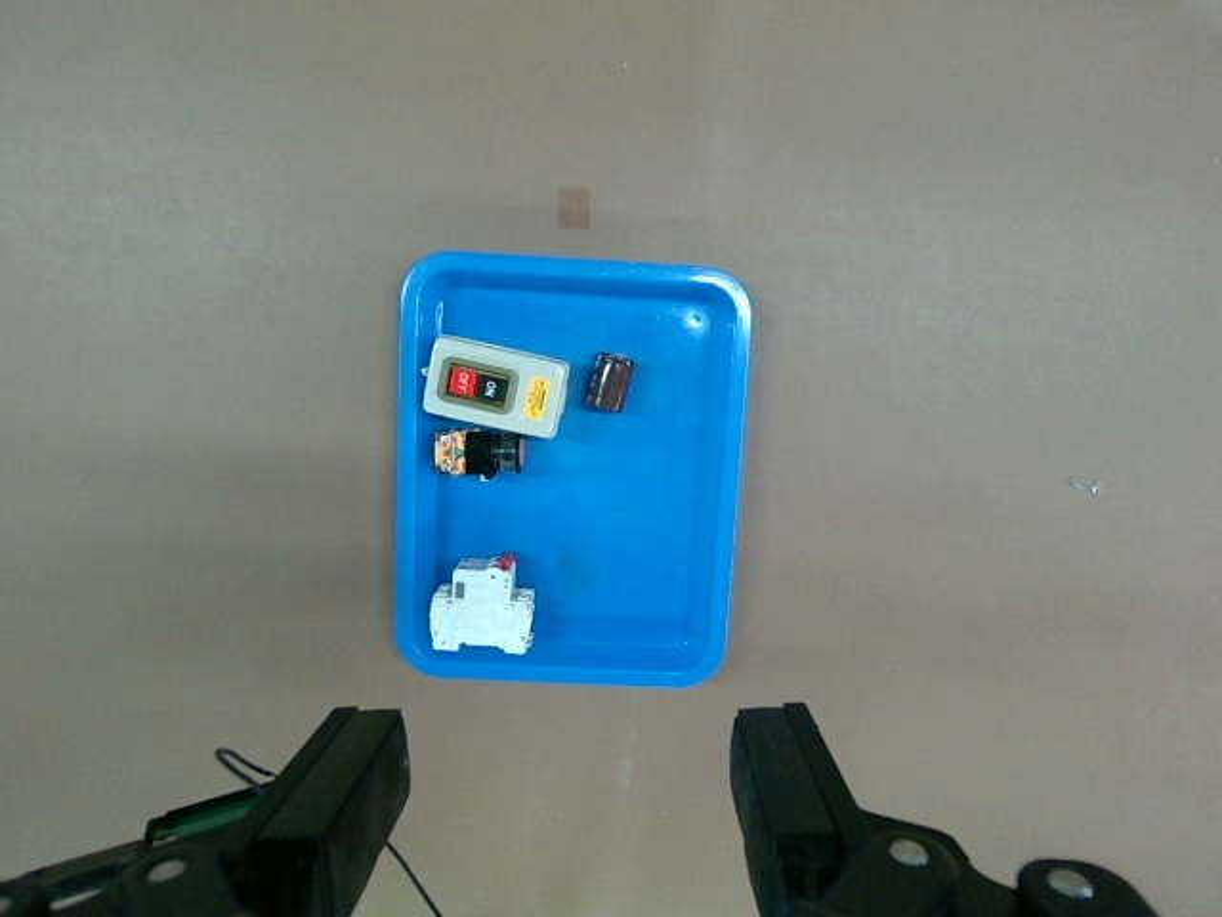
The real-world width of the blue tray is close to 26.2 centimetres.
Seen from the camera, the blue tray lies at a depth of 60.6 centimetres.
